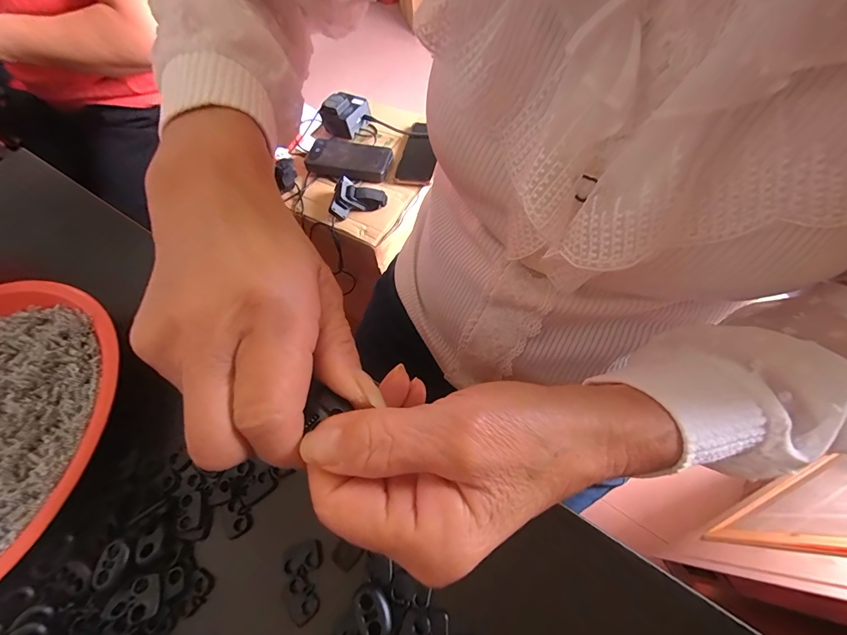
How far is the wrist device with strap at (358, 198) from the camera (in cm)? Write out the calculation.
Endpoints: (335, 186), (385, 206)
Real size ≈ 9.2 cm
Apparent size = √((385 - 335)² + (206 - 186)²) = 54 px
Focal length ≈ 360 px
Depth = focal length × real size / apparent size = 360 × 9.2 / 54 = 61.3 cm
